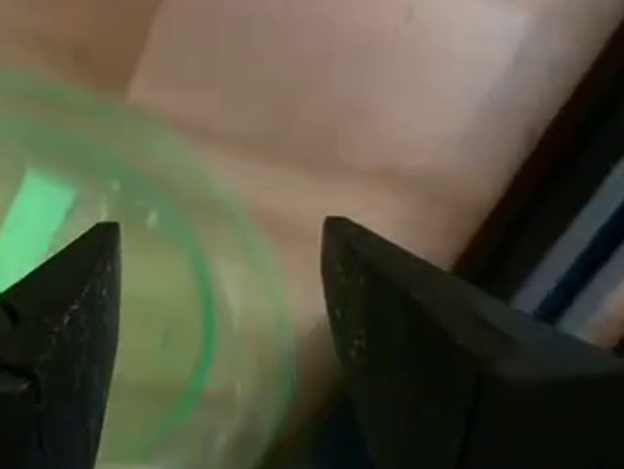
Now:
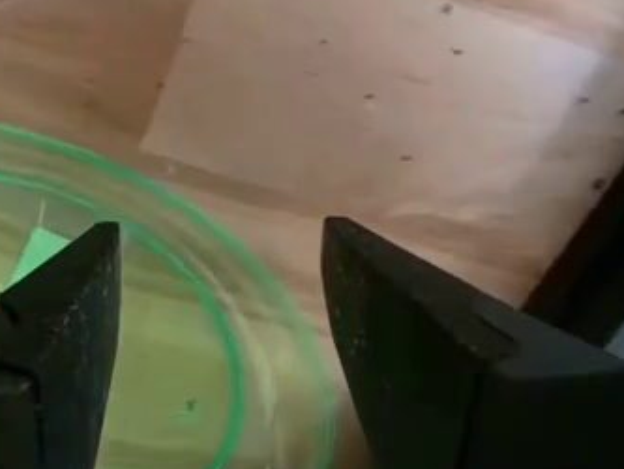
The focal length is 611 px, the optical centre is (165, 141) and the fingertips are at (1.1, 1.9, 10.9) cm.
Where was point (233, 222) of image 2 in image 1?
[212, 166]
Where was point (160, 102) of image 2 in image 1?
[145, 52]
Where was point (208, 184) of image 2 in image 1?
[190, 130]
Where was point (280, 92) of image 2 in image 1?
[253, 50]
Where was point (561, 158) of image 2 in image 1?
[499, 115]
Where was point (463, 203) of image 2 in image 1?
[415, 155]
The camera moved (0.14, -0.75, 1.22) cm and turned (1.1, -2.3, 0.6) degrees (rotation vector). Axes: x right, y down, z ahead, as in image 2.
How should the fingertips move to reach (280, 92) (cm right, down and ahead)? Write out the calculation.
Match in image 1: (253, 50)
Lens distortion: small
Without the rotation = (253, 50) rotated by (-1.1, 2.3, -0.6) degrees = (277, 60)
Shift in y = 60 − 92 = -32 px
Pixels from centre = 60 − 141 = -81 px
Depth = (focal length × move down − pixels from centre × move ahead) / shift = (611 × (-0.75) − (-81) × 1.22) / (-32) = (-458.25 − (-98.82)) / (-32) = -359.43 / (-32) = 11.2 cm
Right of the camera = (x − centre x) × depth / focal length = (280 − 165) × 11.2 / 611 = 2.1 cm
Down from the camera = (y − centre y) × depth / focal length = (92 − 141) × 11.2 / 611 = -0.9 cm
Offset = (right, down, depth) − fingertips = (2.1, -0.9, 11.2) − (1.1, 1.9, 10.9) = (1.0, -2.8, 0.3) cm
Between the fingers? no
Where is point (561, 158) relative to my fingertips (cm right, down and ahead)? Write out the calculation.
Match in image 1: (499, 115)
Lens distortion: small
Without the rotation = (499, 115) rotated by (-1.1, 2.3, -0.6) degrees = (531, 123)
Shift in y = 123 − 158 = -35 px
Pixels from centre = 123 − 141 = -18 px
Depth = (focal length × move down − pixels from centre × move ahead) / shift = (611 × (-0.75) − (-18) × 1.22) / (-35) = (-458.25 − (-21.96)) / (-35) = -436.29 / (-35) = 12.5 cm
Right of the camera = (x − centre x) × depth / focal length = (561 − 165) × 12.5 / 611 = 8.1 cm
Down from the camera = (y − centre y) × depth / focal length = (158 − 141) × 12.5 / 611 = 0.3 cm
Offset = (right, down, depth) − fingertips = (8.1, 0.3, 12.5) − (1.1, 1.9, 10.9) = (7.0, -1.6, 1.6) cm
Between the fingers? no
